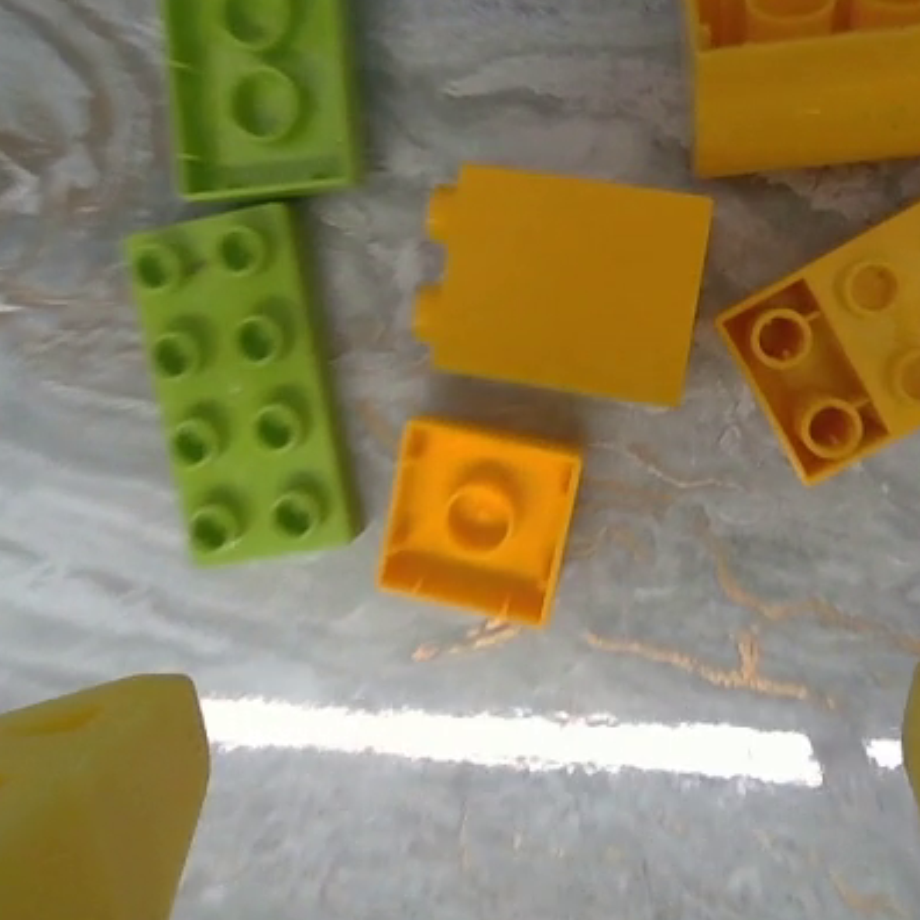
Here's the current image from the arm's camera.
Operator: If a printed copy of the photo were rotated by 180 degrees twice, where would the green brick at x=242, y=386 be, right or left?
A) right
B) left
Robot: B
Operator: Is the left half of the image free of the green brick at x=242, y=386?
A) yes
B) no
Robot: B
